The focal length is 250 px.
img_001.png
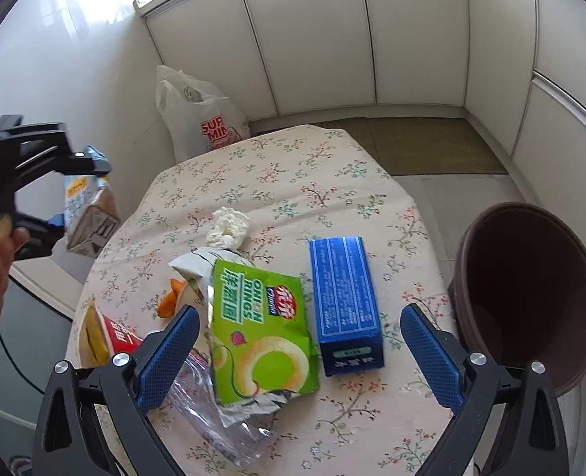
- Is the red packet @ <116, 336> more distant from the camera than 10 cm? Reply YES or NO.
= YES
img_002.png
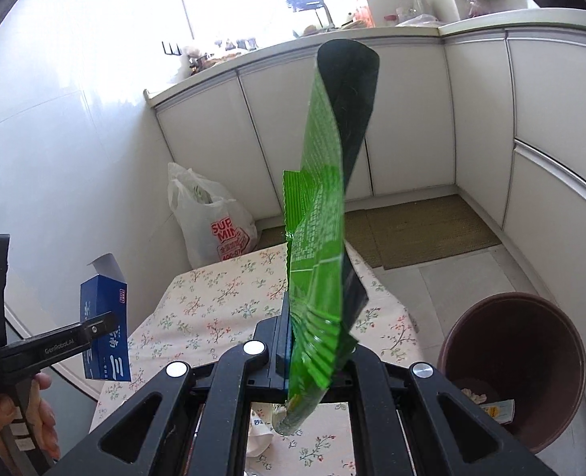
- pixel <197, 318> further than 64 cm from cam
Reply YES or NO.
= NO
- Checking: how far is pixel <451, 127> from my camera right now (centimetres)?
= 79.2
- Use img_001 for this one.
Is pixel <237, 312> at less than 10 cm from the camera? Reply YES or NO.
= NO
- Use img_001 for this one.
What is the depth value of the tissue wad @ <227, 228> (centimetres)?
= 34.5
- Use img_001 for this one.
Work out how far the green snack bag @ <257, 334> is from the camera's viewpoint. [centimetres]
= 20.4
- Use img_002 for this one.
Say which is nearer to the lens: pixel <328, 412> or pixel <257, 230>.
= pixel <328, 412>
